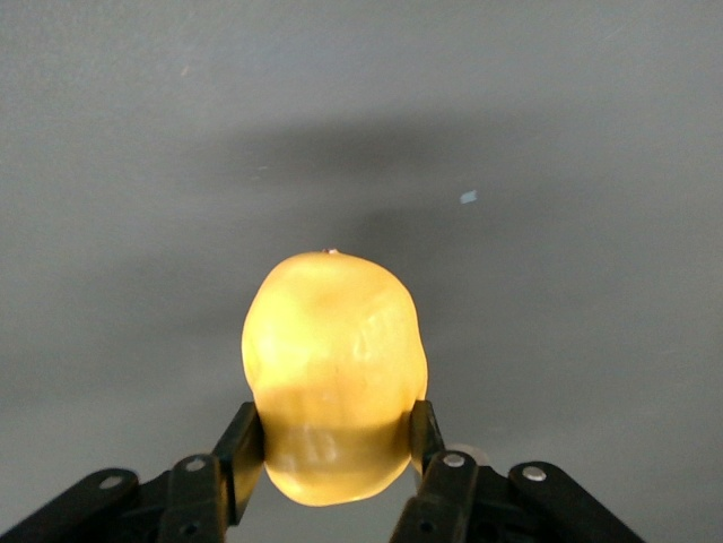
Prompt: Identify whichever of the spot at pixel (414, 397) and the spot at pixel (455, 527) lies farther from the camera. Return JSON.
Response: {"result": "spot at pixel (414, 397)"}

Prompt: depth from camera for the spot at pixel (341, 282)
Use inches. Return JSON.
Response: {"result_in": 5.3}

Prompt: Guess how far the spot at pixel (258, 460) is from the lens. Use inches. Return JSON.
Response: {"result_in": 5.8}

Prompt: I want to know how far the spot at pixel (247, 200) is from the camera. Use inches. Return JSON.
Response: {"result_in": 9.6}

